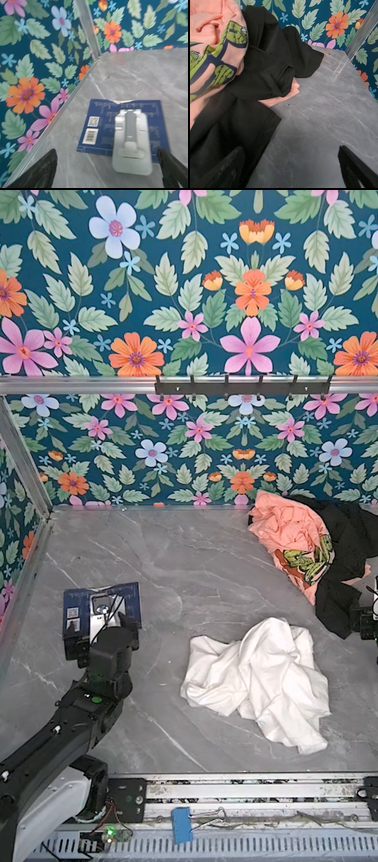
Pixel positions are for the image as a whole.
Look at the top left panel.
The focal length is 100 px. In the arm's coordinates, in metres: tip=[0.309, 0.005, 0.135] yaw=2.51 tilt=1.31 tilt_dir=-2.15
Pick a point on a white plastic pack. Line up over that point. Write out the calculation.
White plastic pack: at (132, 146)
Going straight down, the gripper lands at: (124, 184)
Gap right in the image ≈ 0.023 m
Gap up in the image ≈ 0.041 m
Image right, in the arm's axes = (cos(yaw), sin(yaw)) = (cos(2.51), sin(2.51)) = (-0.807, 0.590)
Image up, in the arm's axes = (-sin(yaw), cos(yaw)) = (-0.590, -0.807)
Move = gap right × image right + gap up × image up = 0.023 × (-0.807, 0.590) + 0.041 × (-0.590, -0.807) = (-0.043, -0.020) m
Target = tip + move = (0.309, 0.005) + (-0.043, -0.020) = (0.266, -0.015) m
Length of the move = √((-0.043)² + (-0.020)²) = 0.047 m
Lined up before moving (within 0.02 m)? 0.047 ≥ 0.02, so no
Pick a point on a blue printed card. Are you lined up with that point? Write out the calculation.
Blue printed card: at (99, 127)
Going straight down, the gripper lands at: (124, 184)
Gap right in the image ≈ -0.043 m
Gap up in the image ≈ 0.100 m
Image right, in the arm's axes = (cos(yaw), sin(yaw)) = (cos(2.51), sin(2.51)) = (-0.807, 0.590)
Image up, in the arm's axes = (-sin(yaw), cos(yaw)) = (-0.590, -0.807)
Move = gap right × image right + gap up × image up = -0.043 × (-0.807, 0.590) + 0.100 × (-0.590, -0.807) = (-0.024, -0.106) m
Target = tip + move = (0.309, 0.005) + (-0.024, -0.106) = (0.285, -0.101) m
Length of the move = √((-0.024)² + (-0.106)²) = 0.109 m
Lined up (within 0.02 m)? 0.109 ≥ 0.02, so no
